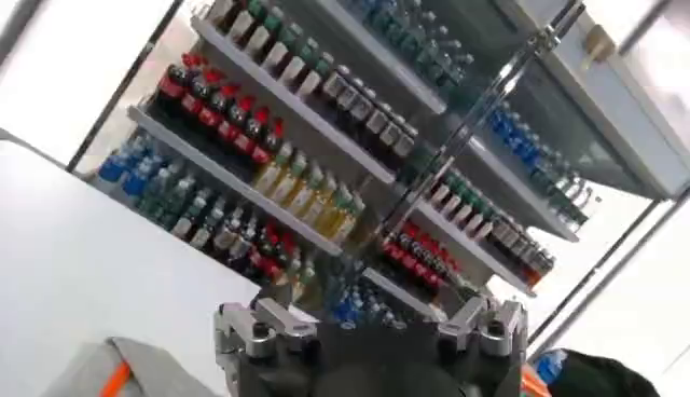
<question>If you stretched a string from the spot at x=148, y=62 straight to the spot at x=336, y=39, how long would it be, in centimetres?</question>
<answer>72.9 centimetres</answer>
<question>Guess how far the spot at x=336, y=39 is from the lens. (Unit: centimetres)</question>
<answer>147.0 centimetres</answer>
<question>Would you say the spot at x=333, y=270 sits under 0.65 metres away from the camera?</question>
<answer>no</answer>
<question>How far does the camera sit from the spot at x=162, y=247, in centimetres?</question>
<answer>51.2 centimetres</answer>
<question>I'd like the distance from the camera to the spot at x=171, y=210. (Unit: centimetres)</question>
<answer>127.0 centimetres</answer>
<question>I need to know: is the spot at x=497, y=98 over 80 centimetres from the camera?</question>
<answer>yes</answer>
